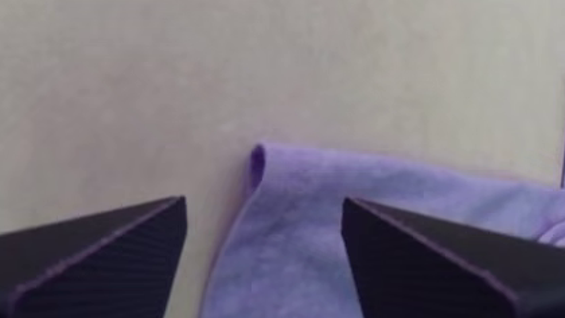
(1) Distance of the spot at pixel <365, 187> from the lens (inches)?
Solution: 6.5 in
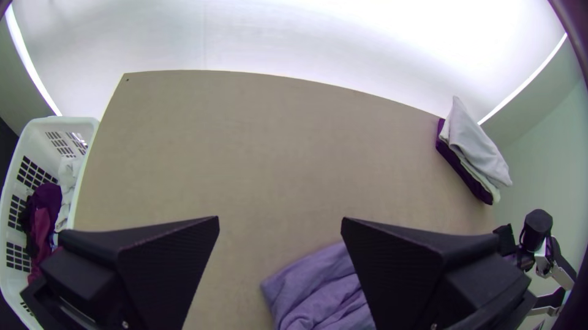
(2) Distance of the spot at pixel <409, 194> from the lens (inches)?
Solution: 15.9 in
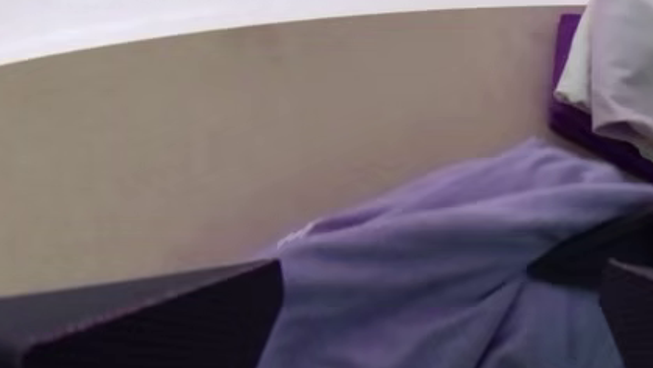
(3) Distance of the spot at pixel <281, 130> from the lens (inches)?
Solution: 15.5 in
